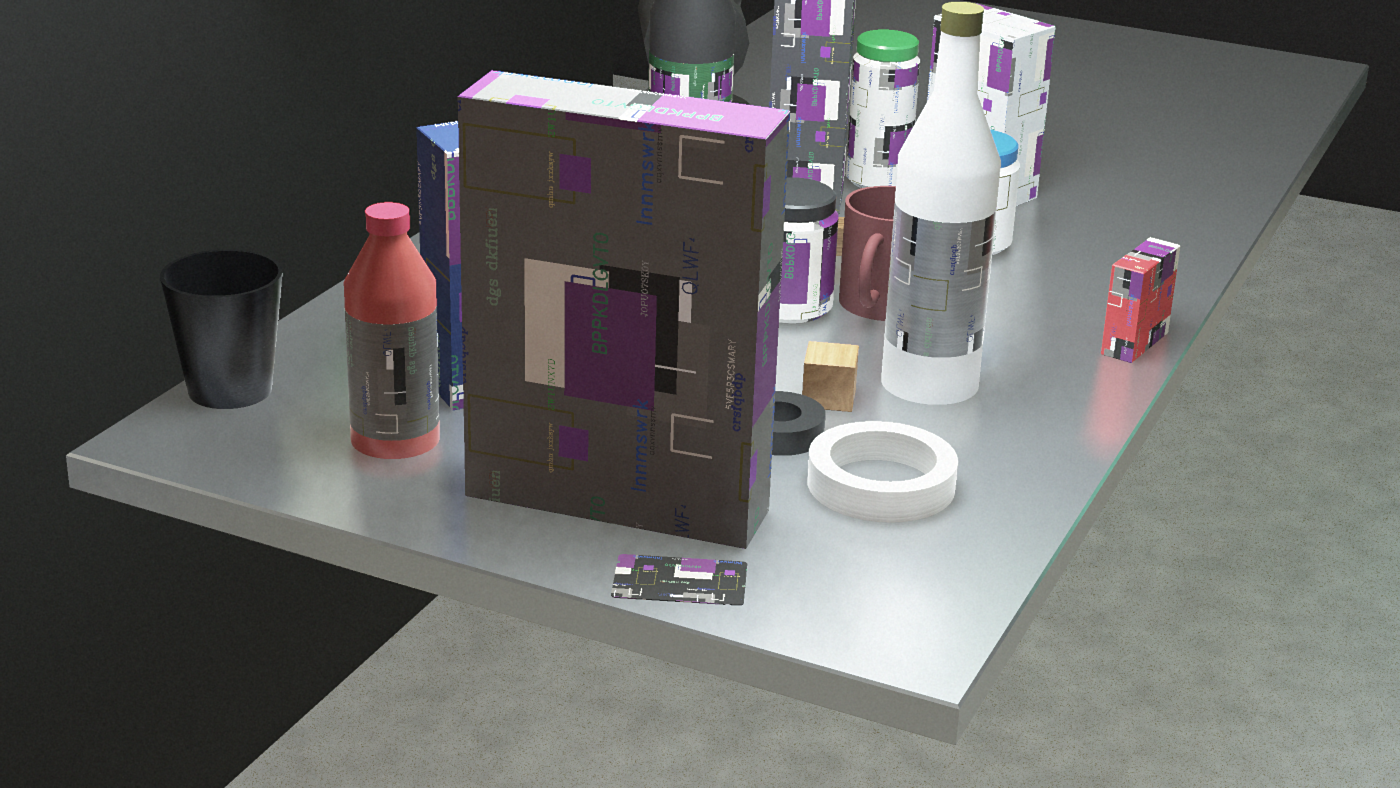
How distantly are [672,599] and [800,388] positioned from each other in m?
0.326

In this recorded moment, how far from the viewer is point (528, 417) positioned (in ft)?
4.814

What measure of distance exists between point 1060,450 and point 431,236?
489mm

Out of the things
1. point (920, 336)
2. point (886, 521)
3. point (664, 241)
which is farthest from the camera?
point (920, 336)

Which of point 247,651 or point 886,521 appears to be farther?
point 247,651

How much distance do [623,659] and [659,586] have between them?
1.259 m

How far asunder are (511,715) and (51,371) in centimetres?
78.5

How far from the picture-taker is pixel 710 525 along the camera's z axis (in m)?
1.460

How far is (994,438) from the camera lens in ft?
5.298

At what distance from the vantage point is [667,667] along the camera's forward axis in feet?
8.666

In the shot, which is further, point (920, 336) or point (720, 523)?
point (920, 336)

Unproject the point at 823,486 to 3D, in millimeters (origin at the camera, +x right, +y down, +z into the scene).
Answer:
(86, 64, 1512)

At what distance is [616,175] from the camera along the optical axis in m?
1.370

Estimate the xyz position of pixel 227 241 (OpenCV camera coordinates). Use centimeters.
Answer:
(-47.5, -15.3, 218.1)

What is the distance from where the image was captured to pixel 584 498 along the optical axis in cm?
148.1

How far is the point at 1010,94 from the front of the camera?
1.966 metres

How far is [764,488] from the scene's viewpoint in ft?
4.860
